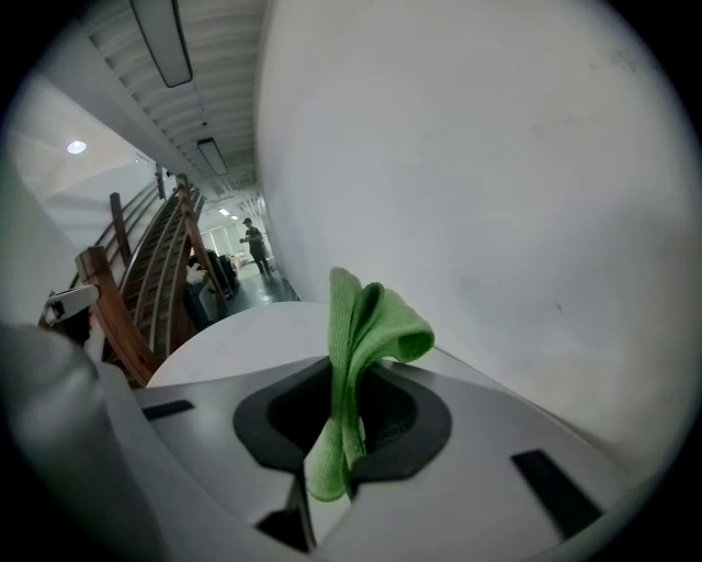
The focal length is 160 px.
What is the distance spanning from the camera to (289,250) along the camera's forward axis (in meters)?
1.415

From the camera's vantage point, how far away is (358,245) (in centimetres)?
34.4

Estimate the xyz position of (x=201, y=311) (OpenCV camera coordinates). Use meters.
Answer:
(-1.826, 0.433, 1.661)

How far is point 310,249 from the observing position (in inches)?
28.82

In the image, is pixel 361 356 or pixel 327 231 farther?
pixel 327 231

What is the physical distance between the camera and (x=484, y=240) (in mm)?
127

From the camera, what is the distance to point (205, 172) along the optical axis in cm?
222.7

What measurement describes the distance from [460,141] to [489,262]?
11.6 centimetres

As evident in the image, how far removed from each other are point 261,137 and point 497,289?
186.4 centimetres

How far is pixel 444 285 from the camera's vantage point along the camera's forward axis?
185mm

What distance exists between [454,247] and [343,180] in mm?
249

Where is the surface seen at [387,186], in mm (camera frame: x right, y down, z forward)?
(56, -126, 212)

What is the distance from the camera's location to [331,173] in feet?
1.102

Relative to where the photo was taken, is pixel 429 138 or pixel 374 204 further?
pixel 374 204

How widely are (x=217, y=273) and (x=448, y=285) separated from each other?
3752 mm

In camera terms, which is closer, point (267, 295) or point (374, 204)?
point (374, 204)

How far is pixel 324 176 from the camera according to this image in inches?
14.69
